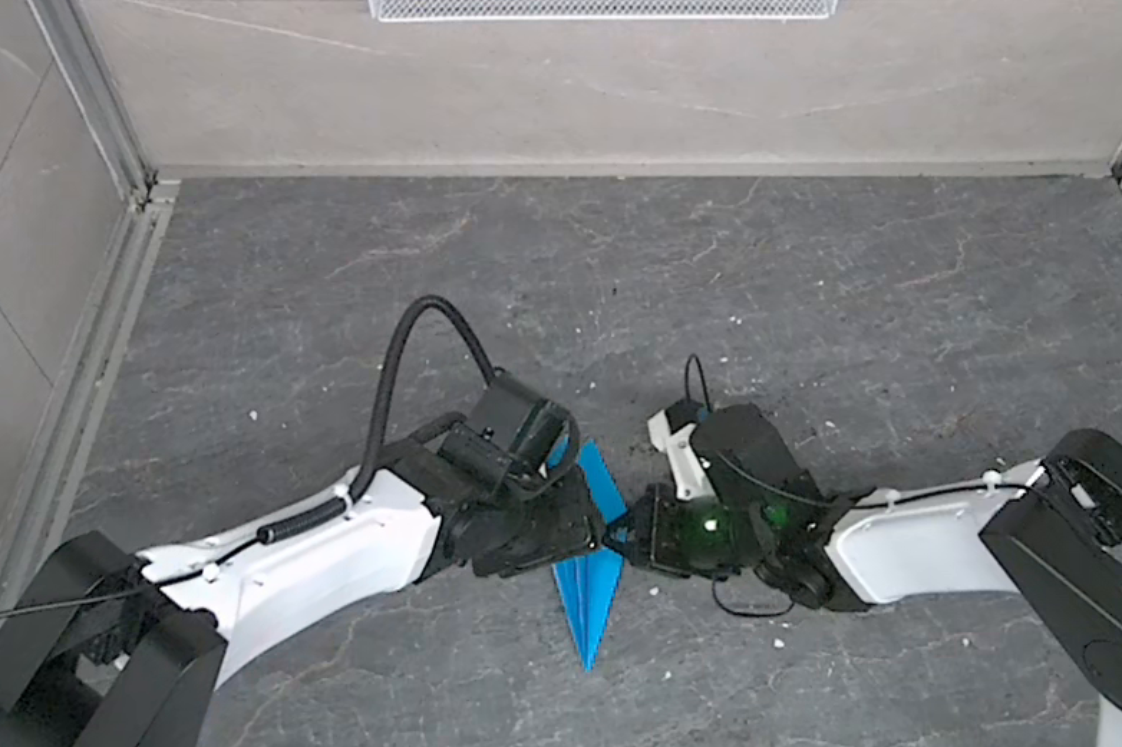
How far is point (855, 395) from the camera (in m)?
1.037
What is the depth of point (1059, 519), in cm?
52.7
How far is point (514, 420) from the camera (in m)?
0.698
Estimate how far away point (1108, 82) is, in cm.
118.5
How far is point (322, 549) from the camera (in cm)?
54.5
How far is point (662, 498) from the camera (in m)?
0.847
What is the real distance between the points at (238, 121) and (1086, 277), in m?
0.978
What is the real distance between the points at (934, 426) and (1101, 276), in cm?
29.6
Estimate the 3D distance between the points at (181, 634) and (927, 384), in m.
0.792
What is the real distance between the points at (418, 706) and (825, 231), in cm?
65.9
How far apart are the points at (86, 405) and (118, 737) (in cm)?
69.9
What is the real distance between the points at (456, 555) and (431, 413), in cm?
39.3
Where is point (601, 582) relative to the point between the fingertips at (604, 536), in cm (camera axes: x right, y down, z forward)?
-0.3, 3.3, -2.6
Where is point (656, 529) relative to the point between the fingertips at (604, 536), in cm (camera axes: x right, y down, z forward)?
4.0, -3.2, -9.9
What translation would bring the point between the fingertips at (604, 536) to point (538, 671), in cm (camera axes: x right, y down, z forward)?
-5.6, 9.4, -6.7
